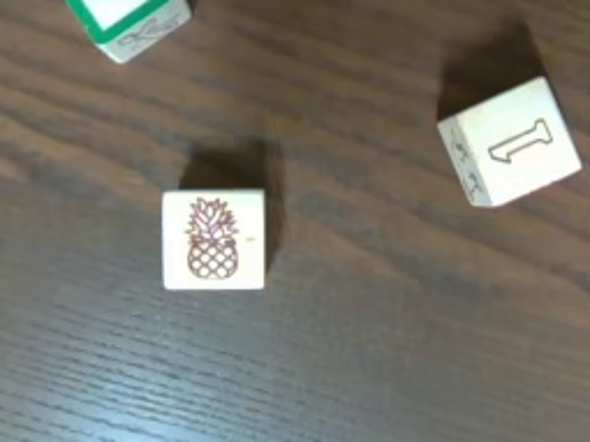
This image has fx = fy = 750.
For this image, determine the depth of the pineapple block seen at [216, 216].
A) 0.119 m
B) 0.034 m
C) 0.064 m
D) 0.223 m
D
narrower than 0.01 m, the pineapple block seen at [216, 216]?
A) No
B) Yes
A
